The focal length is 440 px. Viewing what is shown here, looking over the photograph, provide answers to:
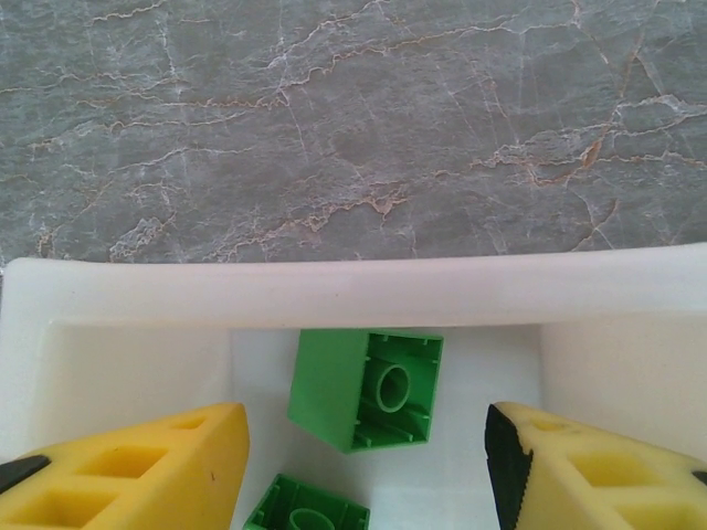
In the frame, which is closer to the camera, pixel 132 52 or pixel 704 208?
pixel 704 208

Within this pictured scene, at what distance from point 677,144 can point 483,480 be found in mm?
124

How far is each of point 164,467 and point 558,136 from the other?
0.144 m

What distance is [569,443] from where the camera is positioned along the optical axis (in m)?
0.071

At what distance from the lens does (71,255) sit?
0.153 meters

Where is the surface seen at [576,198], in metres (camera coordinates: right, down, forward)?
(0.074, -0.022, 0.140)

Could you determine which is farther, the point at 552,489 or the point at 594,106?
the point at 594,106

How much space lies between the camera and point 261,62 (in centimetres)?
15.3

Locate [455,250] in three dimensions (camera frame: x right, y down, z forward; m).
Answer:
(0.035, -0.005, 0.142)

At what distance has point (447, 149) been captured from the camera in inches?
5.70

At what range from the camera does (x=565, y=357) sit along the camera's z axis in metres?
0.128

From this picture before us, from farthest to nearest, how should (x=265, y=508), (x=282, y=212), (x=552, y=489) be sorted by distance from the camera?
(x=282, y=212) → (x=265, y=508) → (x=552, y=489)

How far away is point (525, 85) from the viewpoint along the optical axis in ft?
0.473

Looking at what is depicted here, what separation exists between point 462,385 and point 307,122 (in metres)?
0.101

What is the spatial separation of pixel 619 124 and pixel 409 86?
7.0cm

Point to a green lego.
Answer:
(367, 389)

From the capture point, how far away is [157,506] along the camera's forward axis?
2.54 inches

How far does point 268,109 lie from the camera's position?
0.496ft
